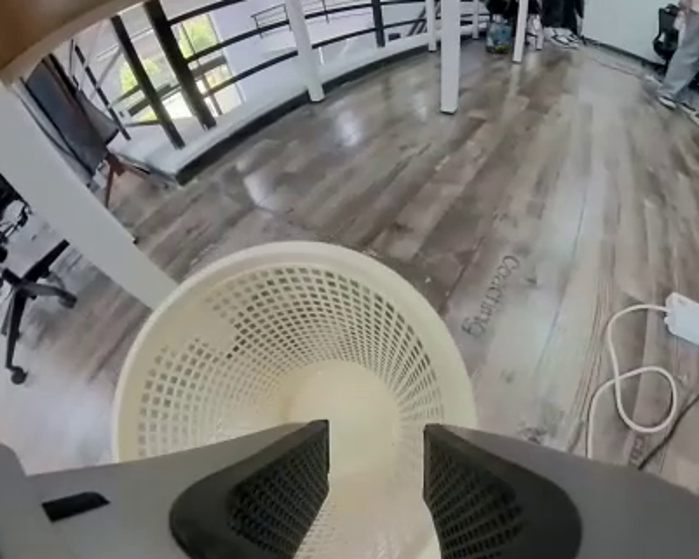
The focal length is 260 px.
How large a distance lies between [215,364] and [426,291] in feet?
1.208

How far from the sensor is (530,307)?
1.340ft

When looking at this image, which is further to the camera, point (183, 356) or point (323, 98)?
point (323, 98)

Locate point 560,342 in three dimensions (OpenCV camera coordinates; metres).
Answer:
(0.359, 0.104, 0.359)

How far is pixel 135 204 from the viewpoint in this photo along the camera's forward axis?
3.398ft

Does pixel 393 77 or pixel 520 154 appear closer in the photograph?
pixel 520 154

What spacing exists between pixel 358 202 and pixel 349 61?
4.451 feet

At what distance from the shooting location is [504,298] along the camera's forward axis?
0.430 meters

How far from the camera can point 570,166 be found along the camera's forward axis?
62.0 centimetres

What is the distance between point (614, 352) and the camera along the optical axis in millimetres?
319

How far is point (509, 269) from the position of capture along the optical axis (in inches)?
18.27

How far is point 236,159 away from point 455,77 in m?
0.911

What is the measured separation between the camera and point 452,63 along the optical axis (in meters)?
0.765

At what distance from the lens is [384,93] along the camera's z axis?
116.5cm

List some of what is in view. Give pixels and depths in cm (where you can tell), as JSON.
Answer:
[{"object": "power strip", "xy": [698, 328]}, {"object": "floor", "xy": [544, 178], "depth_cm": 60.3}]

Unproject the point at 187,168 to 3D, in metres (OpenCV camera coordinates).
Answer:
(-0.666, -0.459, 0.960)

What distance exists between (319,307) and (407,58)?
86.90 inches

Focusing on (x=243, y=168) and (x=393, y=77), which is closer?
(x=243, y=168)
